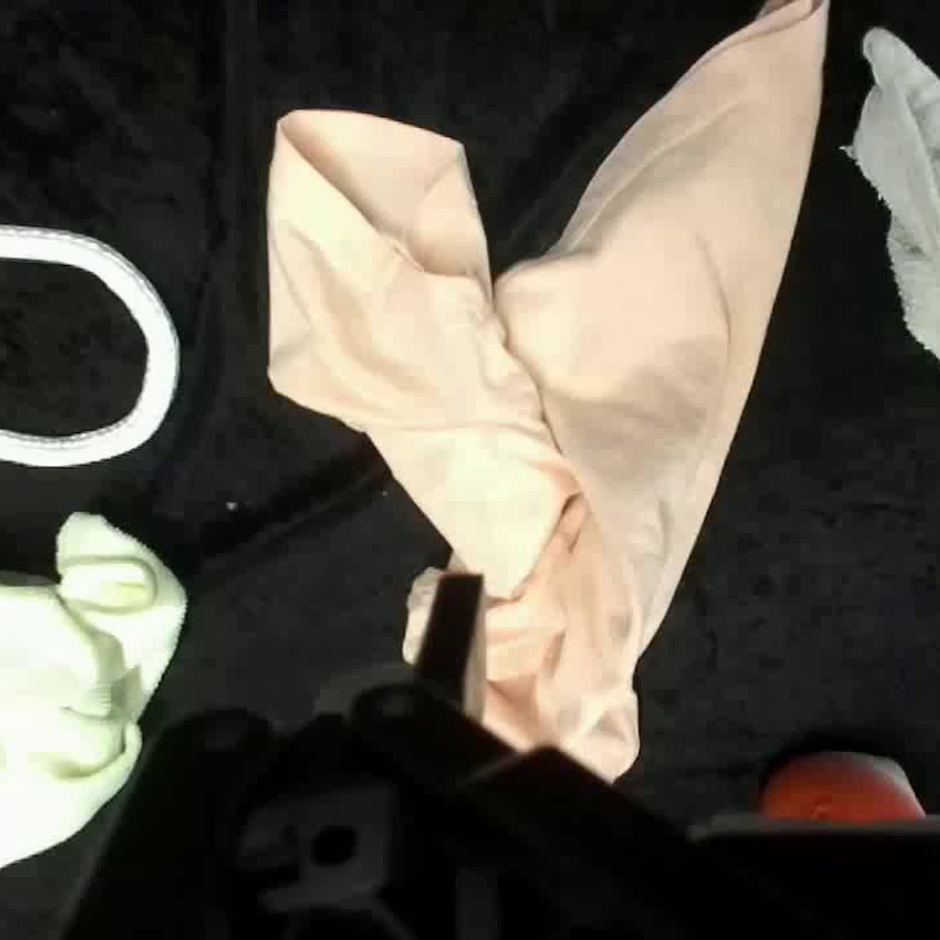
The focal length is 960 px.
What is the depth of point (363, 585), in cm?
46.4
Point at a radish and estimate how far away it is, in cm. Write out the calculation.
Position in the image: (838, 789)
Edges: (764, 788), (911, 788)
Size in the image = 911 - 764 = 147 px
Physical size ≈ 6.9 cm
Depth = focal length · physical size / size in the image = 960 · 6.9 / 147 = 45.1 cm
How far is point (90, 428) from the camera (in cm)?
44.3
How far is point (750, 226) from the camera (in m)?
0.377
